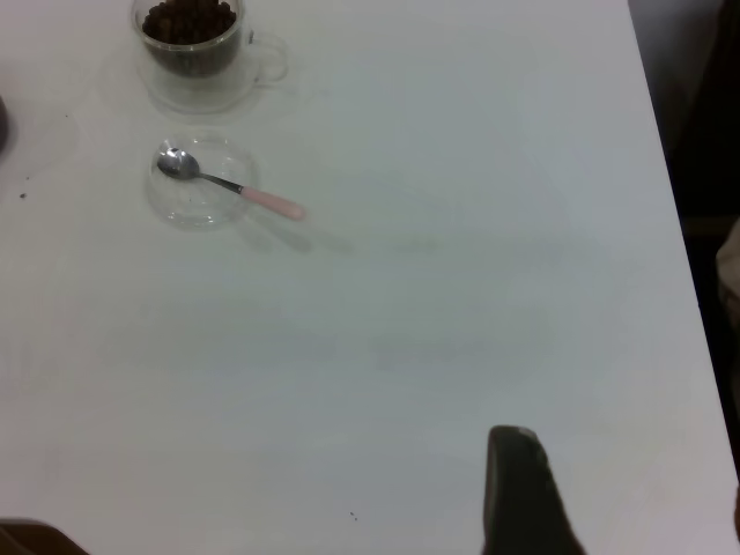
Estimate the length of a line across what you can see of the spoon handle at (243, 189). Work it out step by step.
True size ≈ 8.6 cm
Edges: (207, 174), (304, 216)
Apparent size = √((304 − 207)² + (216 − 174)²) = 106 px
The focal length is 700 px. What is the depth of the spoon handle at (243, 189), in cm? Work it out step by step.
Distance from the camera = focal length × true size ÷ apparent size = 700 × 8.6 ÷ 106 = 56.8 cm
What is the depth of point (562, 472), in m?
0.465
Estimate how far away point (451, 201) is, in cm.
56.1
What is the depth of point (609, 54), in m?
0.642
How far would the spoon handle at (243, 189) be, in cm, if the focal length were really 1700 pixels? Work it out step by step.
Distance from the camera = focal length × true size ÷ apparent size = 1700 × 8.6 ÷ 106 = 137.9 cm
